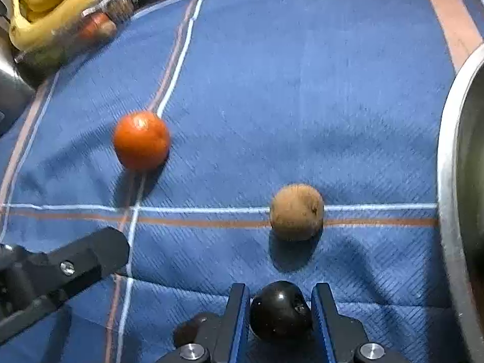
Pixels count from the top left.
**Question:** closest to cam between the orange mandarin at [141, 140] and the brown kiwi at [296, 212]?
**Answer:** The brown kiwi

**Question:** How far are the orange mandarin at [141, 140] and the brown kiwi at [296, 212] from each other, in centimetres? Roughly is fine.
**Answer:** 10 centimetres

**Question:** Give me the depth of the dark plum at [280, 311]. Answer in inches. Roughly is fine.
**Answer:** 5 inches

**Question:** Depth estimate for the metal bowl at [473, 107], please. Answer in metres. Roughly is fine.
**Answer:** 0.12 metres

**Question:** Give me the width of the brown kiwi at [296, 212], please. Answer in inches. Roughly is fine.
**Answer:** 1 inch

